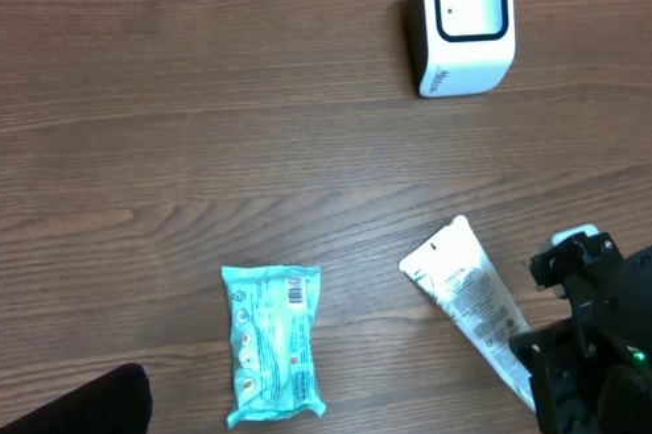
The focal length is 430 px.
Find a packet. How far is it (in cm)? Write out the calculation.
Location: (273, 293)
Edges: (271, 266), (276, 418)
Size in pixels = √((276 − 271)² + (418 − 266)²) = 152 px
Physical size ≈ 12.6 cm
Distance = focal length × physical size / size in pixels = 430 × 12.6 / 152 = 35.6 cm
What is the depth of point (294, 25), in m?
0.437
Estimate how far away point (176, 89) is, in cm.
40.3
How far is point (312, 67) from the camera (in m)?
0.432
